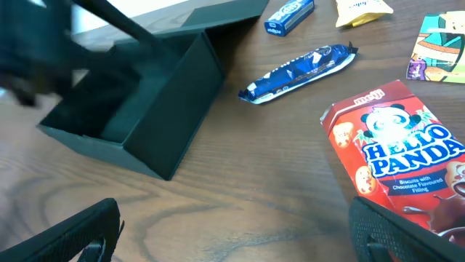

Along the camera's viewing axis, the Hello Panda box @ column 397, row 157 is 16.3 centimetres out.
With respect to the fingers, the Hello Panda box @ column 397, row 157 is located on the right.
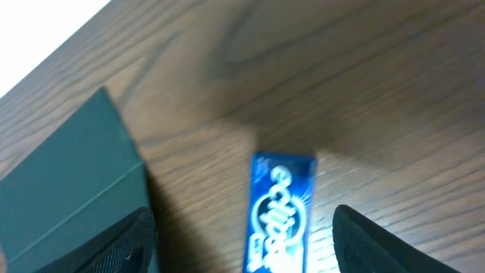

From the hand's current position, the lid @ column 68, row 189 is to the left.
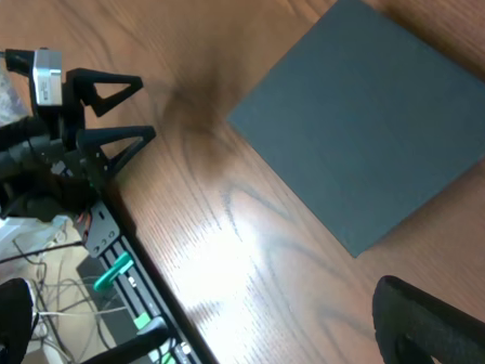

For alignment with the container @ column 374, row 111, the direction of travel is right.
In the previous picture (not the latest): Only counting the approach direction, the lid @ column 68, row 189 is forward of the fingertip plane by 11.2 centimetres.
